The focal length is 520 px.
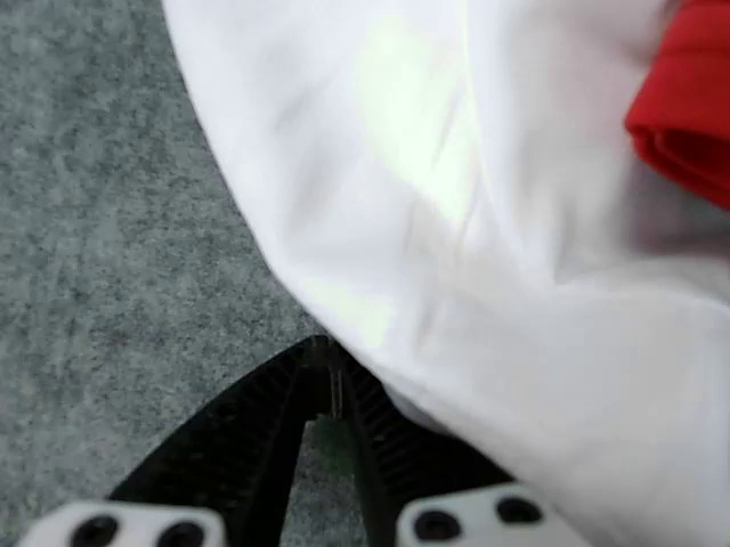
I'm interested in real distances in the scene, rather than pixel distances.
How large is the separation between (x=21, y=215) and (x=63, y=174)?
0.016 meters

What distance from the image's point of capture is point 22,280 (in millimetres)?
139

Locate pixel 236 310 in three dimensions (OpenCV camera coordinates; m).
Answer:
(-0.030, 0.011, 0.134)

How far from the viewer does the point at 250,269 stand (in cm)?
13.4

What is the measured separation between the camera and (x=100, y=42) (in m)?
0.140

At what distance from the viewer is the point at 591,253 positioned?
0.109 metres

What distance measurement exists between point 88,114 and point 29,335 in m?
0.061

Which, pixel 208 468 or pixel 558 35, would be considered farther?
pixel 558 35

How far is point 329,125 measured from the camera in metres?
0.127

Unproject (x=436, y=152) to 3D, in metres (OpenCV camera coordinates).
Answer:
(0.020, -0.027, 0.119)

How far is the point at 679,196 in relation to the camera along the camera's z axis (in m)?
0.111

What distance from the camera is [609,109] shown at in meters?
0.114

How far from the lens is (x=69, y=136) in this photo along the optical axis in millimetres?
142

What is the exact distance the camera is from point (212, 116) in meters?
0.131

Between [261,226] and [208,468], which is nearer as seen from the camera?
[208,468]

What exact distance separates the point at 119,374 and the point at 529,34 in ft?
0.424

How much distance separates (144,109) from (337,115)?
5.4cm

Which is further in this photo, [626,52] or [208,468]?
[626,52]

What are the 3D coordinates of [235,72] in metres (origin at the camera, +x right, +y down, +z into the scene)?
(-0.029, -0.048, 0.129)

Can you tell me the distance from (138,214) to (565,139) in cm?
10.6

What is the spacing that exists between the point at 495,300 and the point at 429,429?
32 mm
